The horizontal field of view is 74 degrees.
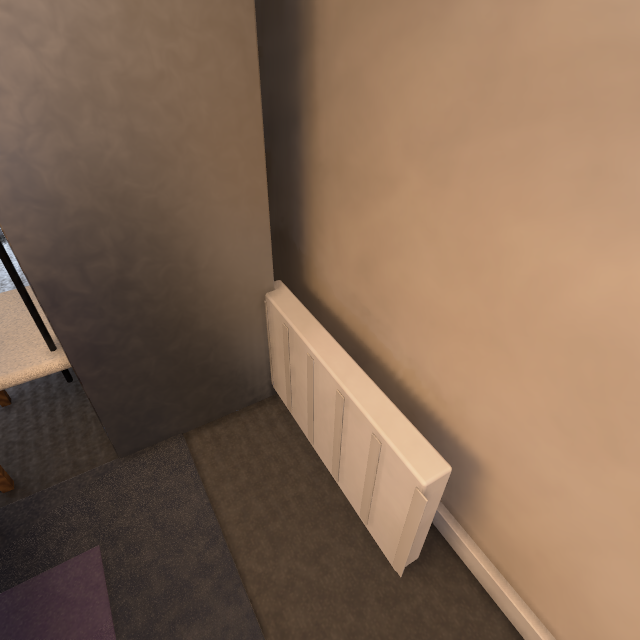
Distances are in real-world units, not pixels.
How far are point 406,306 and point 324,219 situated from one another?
465mm

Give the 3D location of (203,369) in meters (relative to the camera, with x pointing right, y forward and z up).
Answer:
(-0.426, 1.539, -0.181)

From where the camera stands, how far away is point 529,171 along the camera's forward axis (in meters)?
0.752

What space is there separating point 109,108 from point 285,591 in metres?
1.375

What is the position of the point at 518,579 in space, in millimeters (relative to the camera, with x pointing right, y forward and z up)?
(545, 1154, -712)

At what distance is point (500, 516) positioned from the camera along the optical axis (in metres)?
1.135

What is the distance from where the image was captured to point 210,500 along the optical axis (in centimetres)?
146.8

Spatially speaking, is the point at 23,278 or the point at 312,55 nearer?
the point at 312,55

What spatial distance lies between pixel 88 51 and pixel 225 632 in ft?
4.823

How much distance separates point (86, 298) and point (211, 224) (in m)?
0.403

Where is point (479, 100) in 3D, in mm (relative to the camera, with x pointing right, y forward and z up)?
(301, 794, 415)

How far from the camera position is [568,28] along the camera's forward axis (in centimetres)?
62.8

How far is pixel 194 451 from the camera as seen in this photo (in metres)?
1.618

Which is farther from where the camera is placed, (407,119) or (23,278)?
(23,278)

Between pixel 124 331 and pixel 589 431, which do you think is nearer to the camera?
pixel 589 431

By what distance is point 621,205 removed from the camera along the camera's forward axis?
641 mm

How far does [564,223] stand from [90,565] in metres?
1.555

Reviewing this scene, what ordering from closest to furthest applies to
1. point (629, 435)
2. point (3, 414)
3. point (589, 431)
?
point (629, 435) → point (589, 431) → point (3, 414)

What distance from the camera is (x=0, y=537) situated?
1351 millimetres

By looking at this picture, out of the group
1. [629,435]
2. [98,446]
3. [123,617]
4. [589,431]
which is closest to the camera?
[629,435]

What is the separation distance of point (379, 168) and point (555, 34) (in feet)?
1.681

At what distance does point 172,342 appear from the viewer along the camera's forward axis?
4.596 ft

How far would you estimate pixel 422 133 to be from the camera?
3.098ft
